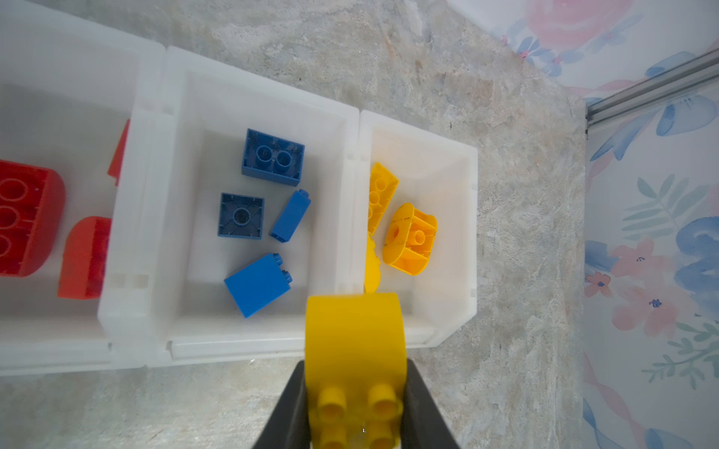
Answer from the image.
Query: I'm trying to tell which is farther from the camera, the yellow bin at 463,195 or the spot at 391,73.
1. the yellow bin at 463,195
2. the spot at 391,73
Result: 2.
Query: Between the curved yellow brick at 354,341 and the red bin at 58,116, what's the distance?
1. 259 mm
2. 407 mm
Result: 1.
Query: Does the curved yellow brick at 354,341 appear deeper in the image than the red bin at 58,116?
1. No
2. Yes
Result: 1.
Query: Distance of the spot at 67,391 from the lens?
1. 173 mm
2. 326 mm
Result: 1.
